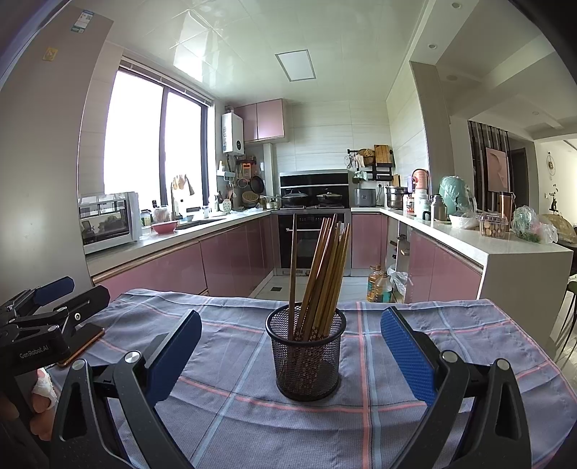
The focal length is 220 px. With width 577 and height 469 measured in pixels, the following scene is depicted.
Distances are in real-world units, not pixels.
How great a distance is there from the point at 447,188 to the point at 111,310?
1842mm

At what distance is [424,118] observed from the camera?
4.206 feet

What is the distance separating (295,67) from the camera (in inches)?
62.77

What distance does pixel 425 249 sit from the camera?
0.965 meters

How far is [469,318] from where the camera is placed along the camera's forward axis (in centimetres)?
29.9

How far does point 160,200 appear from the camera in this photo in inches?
63.68

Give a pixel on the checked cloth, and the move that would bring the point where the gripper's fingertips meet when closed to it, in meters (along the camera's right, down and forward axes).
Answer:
(230, 404), offset (-0.070, 0.144, 0.076)

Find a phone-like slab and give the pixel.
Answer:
(80, 345)

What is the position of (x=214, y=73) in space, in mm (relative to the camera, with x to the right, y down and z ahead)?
(-732, -1716, 1566)

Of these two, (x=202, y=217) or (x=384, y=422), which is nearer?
(x=384, y=422)

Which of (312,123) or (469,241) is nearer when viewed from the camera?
(469,241)

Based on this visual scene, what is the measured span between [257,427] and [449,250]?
2.786ft

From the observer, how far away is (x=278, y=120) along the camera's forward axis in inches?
94.10

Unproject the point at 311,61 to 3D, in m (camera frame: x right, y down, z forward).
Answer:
(0.202, -1.736, 1.488)

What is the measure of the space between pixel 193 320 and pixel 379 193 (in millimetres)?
2729

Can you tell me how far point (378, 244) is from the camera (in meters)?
2.242

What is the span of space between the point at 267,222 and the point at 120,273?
5.920ft

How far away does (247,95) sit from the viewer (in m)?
2.146

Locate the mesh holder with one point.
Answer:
(306, 355)

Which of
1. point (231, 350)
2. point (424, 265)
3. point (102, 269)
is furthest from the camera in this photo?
point (424, 265)
